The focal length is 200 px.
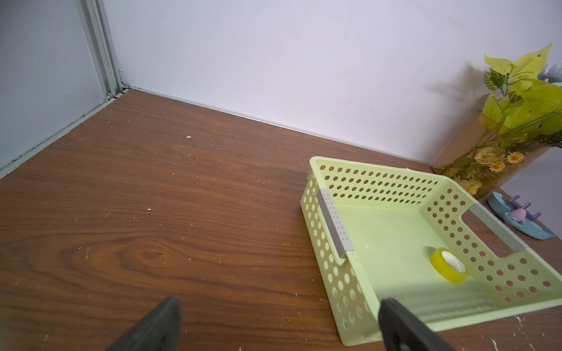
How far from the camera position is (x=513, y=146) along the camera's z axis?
0.455m

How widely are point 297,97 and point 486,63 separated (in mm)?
462

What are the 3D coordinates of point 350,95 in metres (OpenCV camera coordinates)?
(0.184, -0.229, 0.521)

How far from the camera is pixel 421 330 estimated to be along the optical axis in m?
0.071

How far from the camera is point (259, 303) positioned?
0.697 ft

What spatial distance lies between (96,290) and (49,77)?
1.185 feet

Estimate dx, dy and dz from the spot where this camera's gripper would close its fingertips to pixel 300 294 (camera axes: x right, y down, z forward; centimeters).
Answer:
(2.2, 6.5, 13.5)

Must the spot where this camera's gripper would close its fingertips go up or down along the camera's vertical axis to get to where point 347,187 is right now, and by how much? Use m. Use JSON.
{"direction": "up", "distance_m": 0.051}

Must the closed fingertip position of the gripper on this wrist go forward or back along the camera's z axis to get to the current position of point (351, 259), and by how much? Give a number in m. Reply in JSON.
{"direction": "forward", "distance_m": 0.080}

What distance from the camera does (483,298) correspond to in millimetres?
296

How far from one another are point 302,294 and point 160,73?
0.548m

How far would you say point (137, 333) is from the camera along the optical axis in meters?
0.070

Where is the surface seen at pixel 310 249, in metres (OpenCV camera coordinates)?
(0.041, 0.081, 0.277)

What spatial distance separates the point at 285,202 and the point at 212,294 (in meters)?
0.168

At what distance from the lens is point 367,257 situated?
287 mm

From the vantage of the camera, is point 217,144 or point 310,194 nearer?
point 310,194

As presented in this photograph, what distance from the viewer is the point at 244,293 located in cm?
21.5

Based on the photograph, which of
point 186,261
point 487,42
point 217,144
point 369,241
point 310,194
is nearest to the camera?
point 186,261

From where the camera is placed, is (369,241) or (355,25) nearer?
(369,241)

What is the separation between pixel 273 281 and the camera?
0.232 m

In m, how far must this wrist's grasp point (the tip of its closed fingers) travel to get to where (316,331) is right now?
0.149

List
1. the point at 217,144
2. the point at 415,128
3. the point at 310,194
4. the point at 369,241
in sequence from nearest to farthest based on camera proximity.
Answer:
the point at 310,194, the point at 369,241, the point at 217,144, the point at 415,128

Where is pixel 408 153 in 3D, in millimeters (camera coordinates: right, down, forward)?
(413, -106, 640)

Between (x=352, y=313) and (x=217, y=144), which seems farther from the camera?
(x=217, y=144)

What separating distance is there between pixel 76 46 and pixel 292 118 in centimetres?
45.4

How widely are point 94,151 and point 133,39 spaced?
0.922ft

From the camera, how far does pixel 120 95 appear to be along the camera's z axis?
1.509 feet
